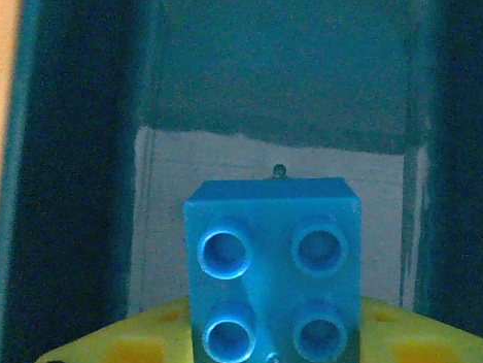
In the wrist camera image, does the light blue brick at (x=274, y=243) need to be moved right or left to be at the dark teal tray at (x=392, y=39)? Format: JSON
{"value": "right"}
Does the dark teal tray at (x=392, y=39) need to move down or up in the image so that it reaches the light blue brick at (x=274, y=243)? Format: JSON
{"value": "down"}
Depth check: is the light blue brick at (x=274, y=243) closer to or farther from the camera than the dark teal tray at (x=392, y=39) is? Answer closer or farther. Format: JSON
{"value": "closer"}
